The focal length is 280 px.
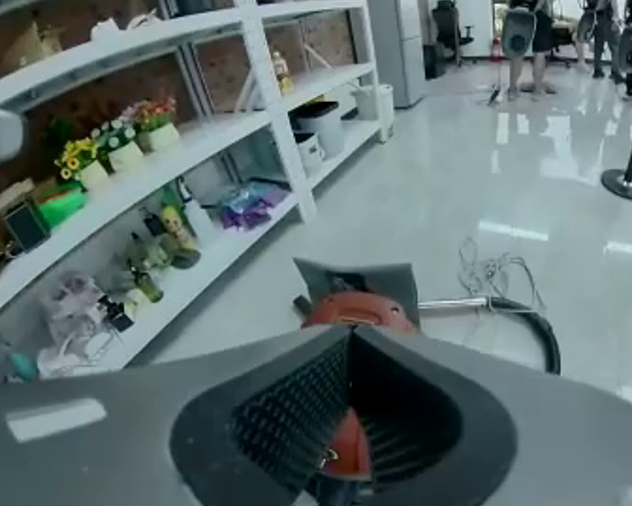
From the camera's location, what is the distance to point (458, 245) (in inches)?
40.75

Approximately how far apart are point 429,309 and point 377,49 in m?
2.337

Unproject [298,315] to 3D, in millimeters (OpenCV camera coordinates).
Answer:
(-65, 221, 1026)

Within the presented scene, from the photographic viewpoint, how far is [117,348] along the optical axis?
88.9 centimetres

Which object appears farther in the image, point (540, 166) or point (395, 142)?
point (395, 142)

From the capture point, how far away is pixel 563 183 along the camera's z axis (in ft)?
3.539

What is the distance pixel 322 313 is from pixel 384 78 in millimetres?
2516

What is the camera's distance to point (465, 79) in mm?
2844

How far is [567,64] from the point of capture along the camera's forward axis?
2.722 metres

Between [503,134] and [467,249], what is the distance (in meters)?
1.221

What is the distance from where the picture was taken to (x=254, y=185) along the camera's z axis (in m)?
1.292

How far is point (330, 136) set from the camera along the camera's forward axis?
138.9 cm

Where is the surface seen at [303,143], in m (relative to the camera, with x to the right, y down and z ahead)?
(-0.066, -0.507, 1.263)

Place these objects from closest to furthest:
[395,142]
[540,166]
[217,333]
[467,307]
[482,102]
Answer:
[467,307] < [217,333] < [540,166] < [395,142] < [482,102]

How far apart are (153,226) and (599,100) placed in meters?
3.655

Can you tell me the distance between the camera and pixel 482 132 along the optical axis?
1.670 m

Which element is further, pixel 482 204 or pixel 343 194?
pixel 343 194

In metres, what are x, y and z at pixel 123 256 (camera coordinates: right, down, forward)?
(-0.904, 0.048, 1.245)

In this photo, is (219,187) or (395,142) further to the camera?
(395,142)

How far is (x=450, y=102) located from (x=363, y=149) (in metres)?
1.245

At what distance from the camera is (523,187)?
115.3 cm

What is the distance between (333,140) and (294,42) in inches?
39.65

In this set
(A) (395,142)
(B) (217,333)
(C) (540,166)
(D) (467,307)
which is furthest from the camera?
(A) (395,142)
